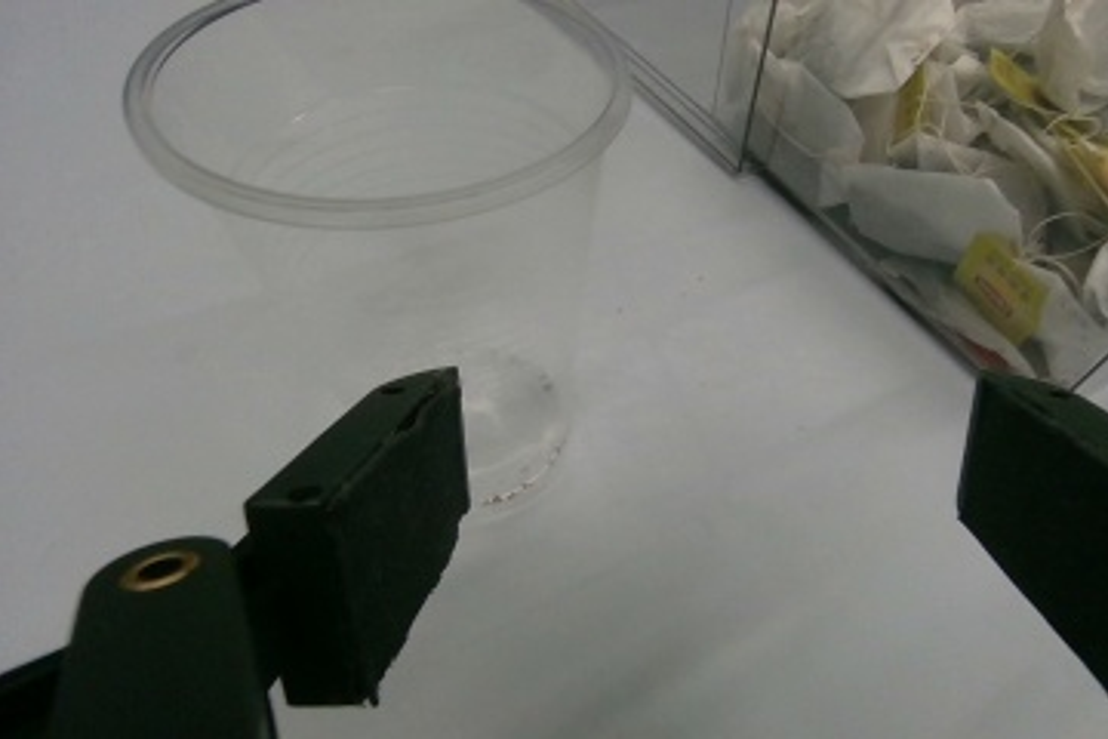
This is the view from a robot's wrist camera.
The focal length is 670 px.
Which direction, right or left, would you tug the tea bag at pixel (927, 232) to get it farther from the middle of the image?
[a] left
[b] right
b
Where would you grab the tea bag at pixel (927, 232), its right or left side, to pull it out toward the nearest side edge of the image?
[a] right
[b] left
a
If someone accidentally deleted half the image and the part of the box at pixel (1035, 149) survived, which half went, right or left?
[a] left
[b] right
a
